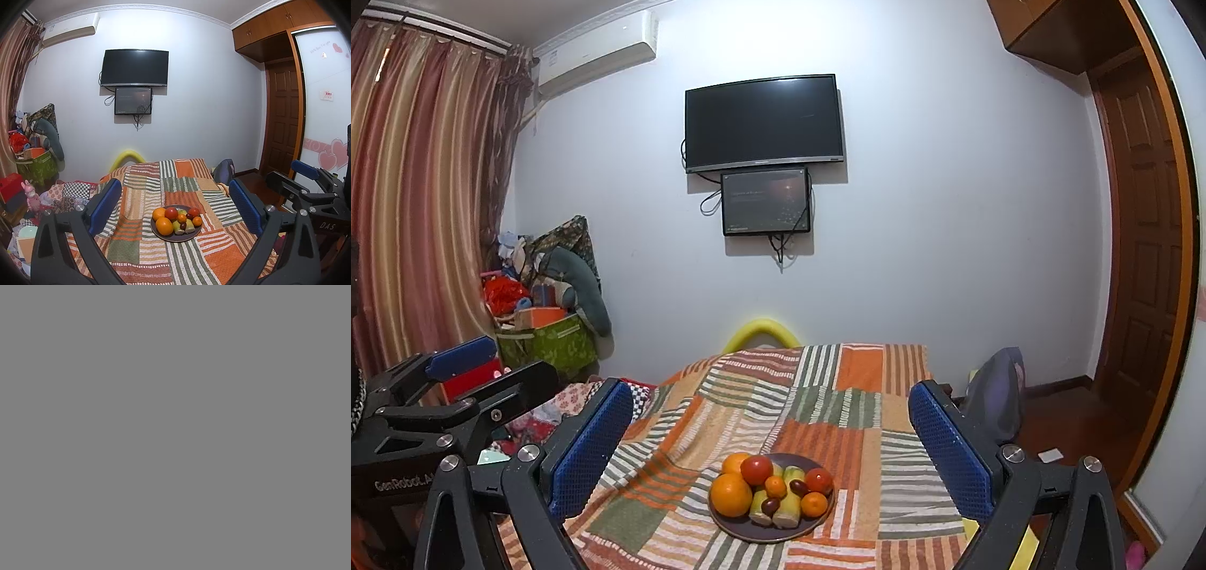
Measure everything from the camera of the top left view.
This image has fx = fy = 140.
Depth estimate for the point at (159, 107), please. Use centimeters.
147.1 centimeters, roughly.
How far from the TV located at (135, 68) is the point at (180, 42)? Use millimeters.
~690 millimeters
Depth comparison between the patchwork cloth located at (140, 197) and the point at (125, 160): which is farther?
The point at (125, 160) is the farther one.
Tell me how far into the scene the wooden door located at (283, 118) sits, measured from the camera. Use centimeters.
Close to 156.3 centimeters.
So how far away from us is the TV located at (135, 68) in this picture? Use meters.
Approximately 1.233 meters.
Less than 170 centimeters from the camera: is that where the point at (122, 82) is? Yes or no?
yes
